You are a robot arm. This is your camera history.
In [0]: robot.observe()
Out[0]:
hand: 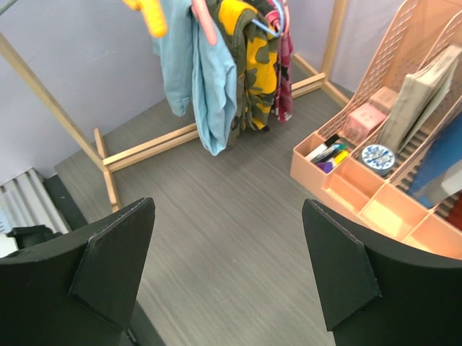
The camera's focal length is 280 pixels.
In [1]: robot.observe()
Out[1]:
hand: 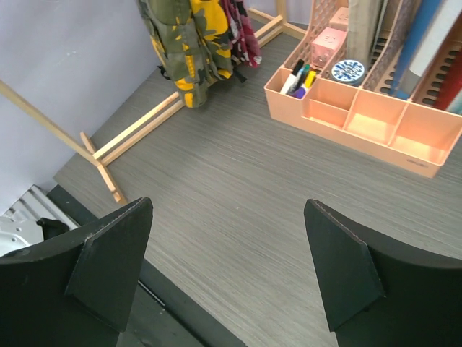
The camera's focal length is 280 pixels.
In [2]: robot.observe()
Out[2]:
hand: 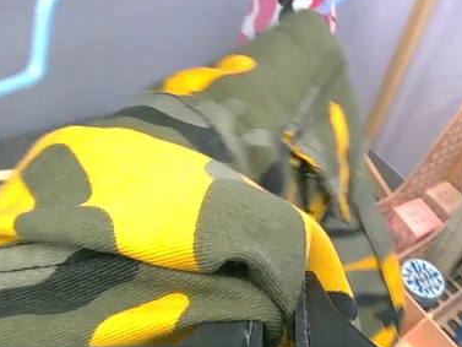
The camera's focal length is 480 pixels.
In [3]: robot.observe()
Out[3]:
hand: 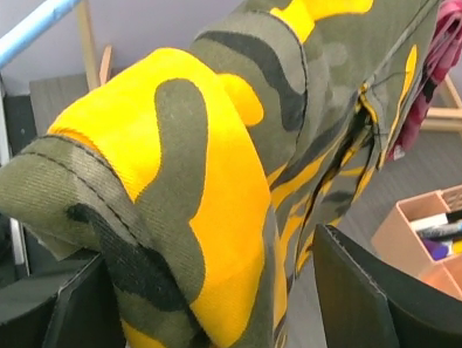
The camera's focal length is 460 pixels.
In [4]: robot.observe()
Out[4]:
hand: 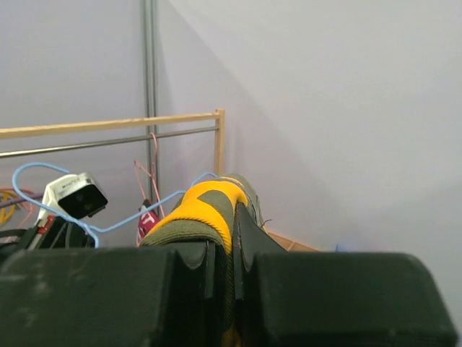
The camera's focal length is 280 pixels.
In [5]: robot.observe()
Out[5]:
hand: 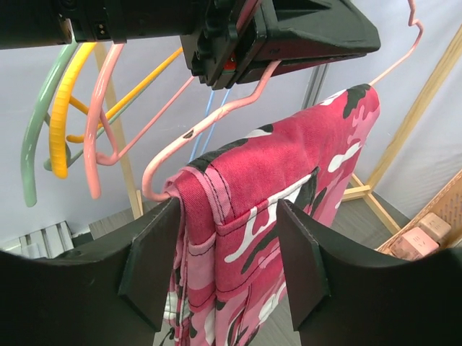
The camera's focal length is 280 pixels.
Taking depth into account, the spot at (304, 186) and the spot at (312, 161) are 2.0 cm apart.
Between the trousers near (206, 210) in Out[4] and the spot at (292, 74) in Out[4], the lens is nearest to the trousers near (206, 210) in Out[4].
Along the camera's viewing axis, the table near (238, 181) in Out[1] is 56.3 cm out.
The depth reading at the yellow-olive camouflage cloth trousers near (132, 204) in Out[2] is 11.4 cm.
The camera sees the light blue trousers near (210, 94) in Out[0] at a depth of 44.5 cm.
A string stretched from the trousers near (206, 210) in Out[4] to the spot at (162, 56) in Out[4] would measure 83.6 cm.
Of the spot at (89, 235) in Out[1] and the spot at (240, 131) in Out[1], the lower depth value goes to the spot at (89, 235) in Out[1].
